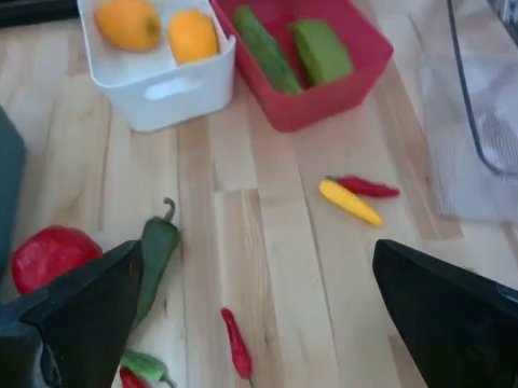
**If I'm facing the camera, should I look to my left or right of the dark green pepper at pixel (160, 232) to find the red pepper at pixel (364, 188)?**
left

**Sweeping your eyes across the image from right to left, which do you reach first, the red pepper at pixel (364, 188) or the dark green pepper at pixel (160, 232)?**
the red pepper

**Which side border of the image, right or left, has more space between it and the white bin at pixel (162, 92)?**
right

